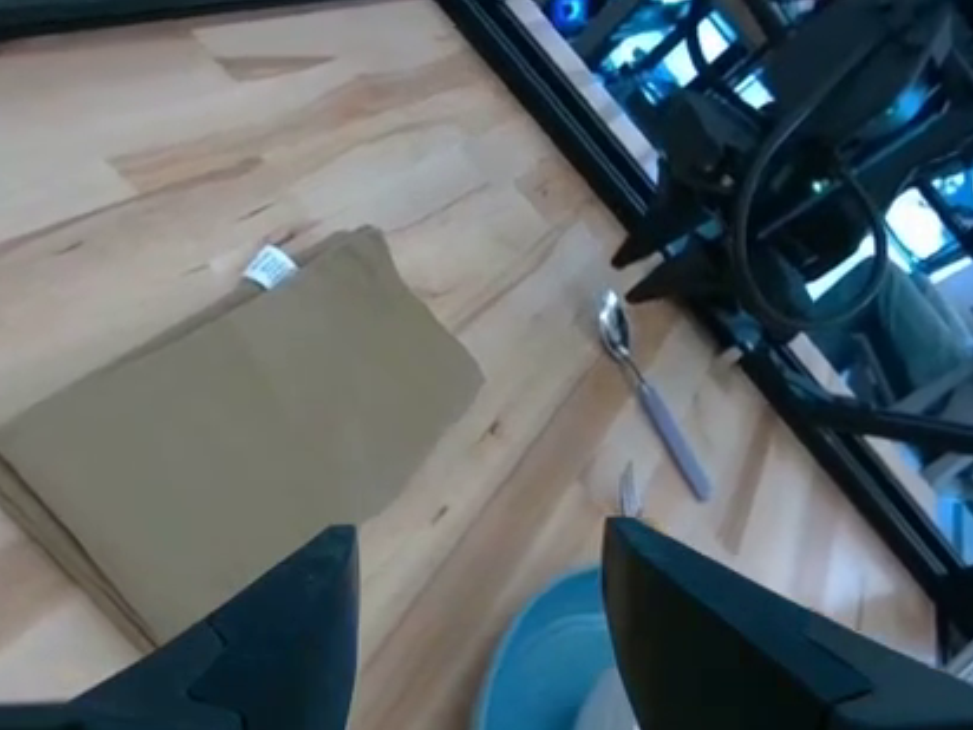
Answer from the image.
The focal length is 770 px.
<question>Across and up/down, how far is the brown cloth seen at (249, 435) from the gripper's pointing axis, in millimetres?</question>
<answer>left by 77 millimetres; down by 60 millimetres</answer>
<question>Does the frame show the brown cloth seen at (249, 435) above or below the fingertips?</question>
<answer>above</answer>
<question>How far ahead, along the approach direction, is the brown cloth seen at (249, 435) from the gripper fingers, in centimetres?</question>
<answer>20 centimetres</answer>
